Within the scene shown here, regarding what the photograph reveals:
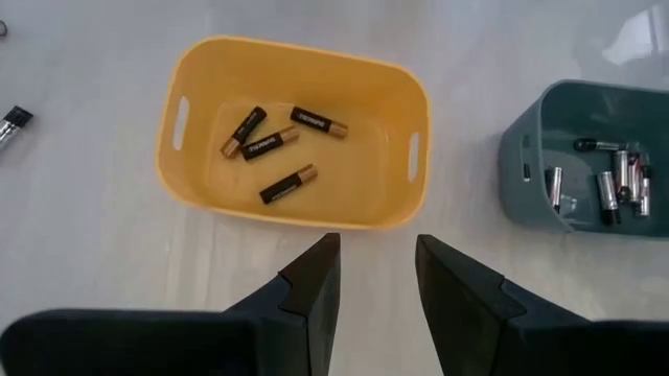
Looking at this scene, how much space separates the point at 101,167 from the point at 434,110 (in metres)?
0.25

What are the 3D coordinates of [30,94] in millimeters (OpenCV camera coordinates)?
(-217, -69, 237)

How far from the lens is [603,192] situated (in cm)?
27.3

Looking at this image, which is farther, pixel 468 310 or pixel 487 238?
pixel 487 238

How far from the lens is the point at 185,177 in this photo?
8.27 inches

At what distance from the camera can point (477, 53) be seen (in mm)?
294

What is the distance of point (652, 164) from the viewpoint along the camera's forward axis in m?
0.28

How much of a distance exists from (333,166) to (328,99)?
0.05m

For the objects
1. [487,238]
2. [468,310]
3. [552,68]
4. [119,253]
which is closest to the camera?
[468,310]

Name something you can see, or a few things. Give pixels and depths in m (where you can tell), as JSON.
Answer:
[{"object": "slate-blue tray", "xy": [544, 116]}, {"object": "orange tray", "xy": [298, 73], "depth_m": 0.225}]

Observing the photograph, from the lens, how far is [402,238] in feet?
0.83

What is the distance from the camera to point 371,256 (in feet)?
0.81

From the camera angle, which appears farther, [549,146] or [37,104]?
[549,146]

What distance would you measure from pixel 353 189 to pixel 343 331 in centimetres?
10.0

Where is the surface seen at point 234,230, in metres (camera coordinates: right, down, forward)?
(-0.072, 0.027, 0.237)

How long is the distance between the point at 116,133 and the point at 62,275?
0.10 metres

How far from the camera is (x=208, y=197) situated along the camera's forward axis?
9.13 inches

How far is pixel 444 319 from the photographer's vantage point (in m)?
0.08
